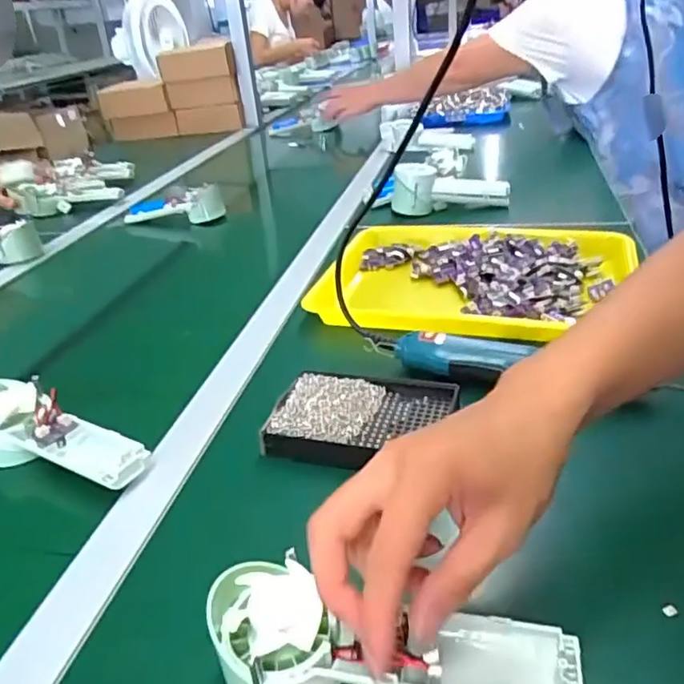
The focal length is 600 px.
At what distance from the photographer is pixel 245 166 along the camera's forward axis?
1710 millimetres

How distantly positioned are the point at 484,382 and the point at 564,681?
266mm

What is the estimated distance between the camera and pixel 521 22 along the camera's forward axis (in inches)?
43.15

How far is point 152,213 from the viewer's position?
1024 millimetres

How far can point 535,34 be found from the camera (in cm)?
107.7

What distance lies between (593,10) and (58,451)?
3.652ft

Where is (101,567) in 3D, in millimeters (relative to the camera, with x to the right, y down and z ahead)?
(-156, 147, 392)

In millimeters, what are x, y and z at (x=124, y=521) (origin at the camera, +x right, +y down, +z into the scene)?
(-152, 125, 423)

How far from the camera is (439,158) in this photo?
1.01 meters

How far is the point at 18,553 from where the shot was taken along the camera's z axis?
486 millimetres

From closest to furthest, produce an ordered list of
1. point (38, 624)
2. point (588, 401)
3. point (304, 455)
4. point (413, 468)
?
point (413, 468)
point (588, 401)
point (38, 624)
point (304, 455)

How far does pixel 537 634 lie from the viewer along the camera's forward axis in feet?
0.96

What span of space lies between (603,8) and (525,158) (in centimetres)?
29.1

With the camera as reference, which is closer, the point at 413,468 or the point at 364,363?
the point at 413,468

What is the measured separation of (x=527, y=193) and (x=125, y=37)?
1.78 metres

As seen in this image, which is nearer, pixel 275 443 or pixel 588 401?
pixel 588 401

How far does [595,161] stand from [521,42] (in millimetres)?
277

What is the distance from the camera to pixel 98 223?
107.4 centimetres

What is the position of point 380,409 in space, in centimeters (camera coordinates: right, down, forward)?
(3.1, 5.4, 48.3)

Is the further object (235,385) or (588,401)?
(235,385)

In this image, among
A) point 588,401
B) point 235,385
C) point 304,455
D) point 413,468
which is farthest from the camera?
point 235,385

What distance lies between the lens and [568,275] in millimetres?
659

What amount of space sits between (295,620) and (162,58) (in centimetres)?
160.8
